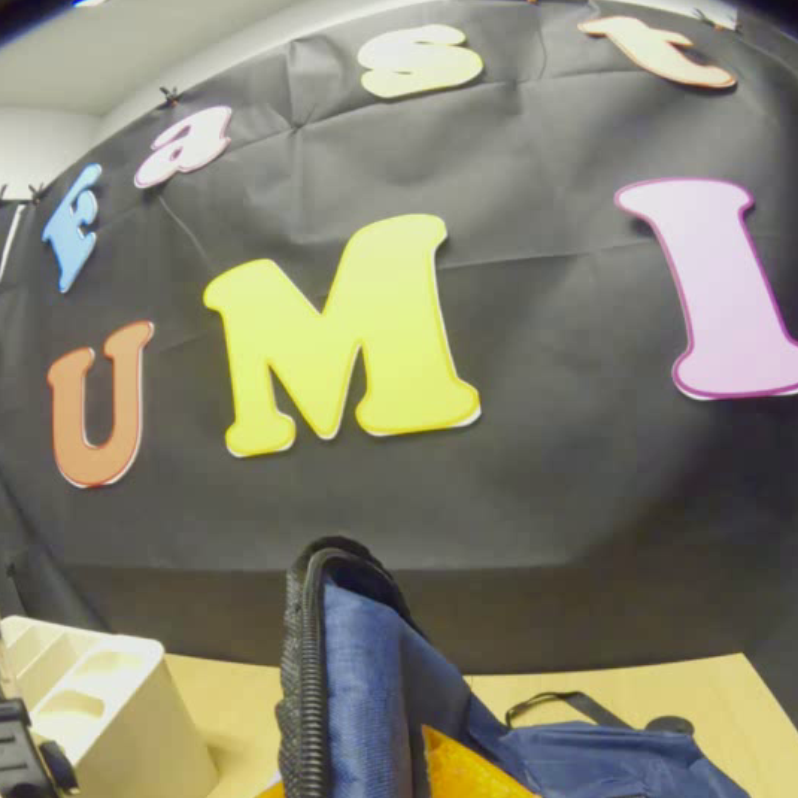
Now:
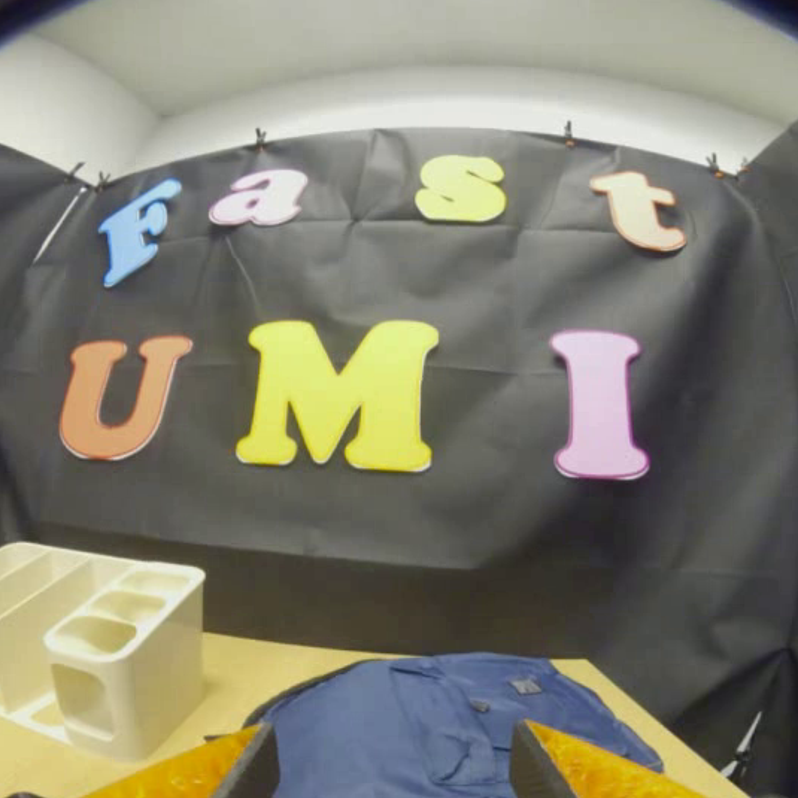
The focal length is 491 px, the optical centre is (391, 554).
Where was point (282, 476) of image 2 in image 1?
[288, 465]
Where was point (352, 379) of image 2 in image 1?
[340, 314]
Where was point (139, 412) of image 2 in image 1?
[120, 421]
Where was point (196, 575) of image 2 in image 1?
[152, 648]
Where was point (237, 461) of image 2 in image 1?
[232, 457]
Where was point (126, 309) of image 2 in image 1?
[83, 310]
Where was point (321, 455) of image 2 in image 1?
[327, 427]
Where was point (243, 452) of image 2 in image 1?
[235, 444]
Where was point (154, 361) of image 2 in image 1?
[120, 358]
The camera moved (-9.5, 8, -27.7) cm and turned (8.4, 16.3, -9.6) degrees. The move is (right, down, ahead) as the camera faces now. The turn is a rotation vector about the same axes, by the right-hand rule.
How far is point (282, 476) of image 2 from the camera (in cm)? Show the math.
In image 1: (288, 465)
Lens distortion: too large to triangulate
Depth by eye ≈ 86.5 cm
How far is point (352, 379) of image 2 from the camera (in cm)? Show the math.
In image 1: (340, 314)
Lens distortion: too large to triangulate
Depth by eye ≈ 84.9 cm
